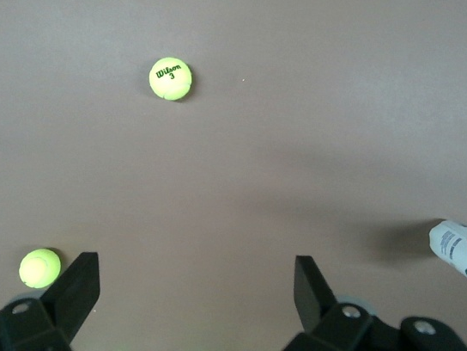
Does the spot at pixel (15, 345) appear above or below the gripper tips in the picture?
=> below
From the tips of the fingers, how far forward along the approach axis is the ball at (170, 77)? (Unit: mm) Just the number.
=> 374
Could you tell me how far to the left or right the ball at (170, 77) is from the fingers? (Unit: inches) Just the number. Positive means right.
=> -2.6
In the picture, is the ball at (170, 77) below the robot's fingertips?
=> no
